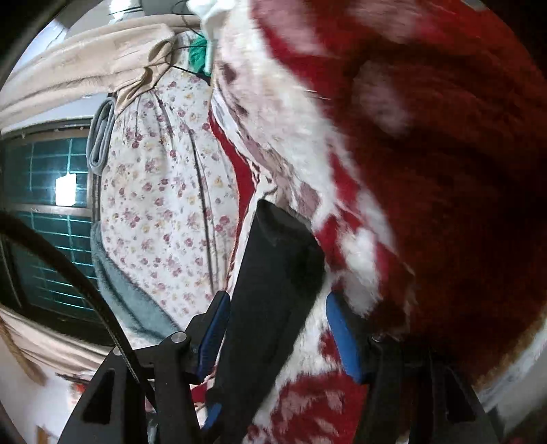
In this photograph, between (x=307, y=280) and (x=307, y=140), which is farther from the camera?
(x=307, y=280)

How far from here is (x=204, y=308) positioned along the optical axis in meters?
0.625

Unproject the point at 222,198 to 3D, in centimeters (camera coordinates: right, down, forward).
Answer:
(-13.1, -10.8, 50.7)

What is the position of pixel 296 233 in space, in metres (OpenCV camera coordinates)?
(0.016, -0.007, 0.153)

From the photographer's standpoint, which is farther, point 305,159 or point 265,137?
point 265,137

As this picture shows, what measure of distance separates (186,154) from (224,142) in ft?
0.585

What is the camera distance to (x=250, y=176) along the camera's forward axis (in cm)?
40.1

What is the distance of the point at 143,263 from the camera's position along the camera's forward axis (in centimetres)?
63.1

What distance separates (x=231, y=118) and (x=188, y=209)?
0.382 metres

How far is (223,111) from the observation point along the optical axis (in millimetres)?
212

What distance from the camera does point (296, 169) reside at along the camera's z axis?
0.395ft

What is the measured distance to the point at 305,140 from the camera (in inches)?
3.10

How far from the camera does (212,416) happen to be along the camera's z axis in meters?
0.256

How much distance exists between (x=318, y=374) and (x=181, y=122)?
1.972ft

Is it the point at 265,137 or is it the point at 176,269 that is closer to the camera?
the point at 265,137

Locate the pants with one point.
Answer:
(273, 283)

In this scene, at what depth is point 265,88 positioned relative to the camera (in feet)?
0.237

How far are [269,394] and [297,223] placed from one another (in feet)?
0.542
